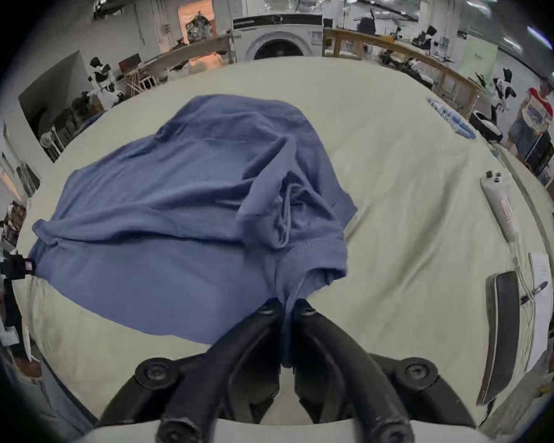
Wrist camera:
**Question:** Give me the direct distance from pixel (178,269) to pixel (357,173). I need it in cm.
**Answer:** around 23.2 cm

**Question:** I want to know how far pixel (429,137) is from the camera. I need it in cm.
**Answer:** around 22.0 cm

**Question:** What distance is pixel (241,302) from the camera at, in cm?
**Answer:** around 16.6 cm

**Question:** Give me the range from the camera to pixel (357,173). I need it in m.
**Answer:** around 0.180 m

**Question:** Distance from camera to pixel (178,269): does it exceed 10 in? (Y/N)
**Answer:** N

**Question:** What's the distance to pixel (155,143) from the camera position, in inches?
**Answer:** around 9.3 in

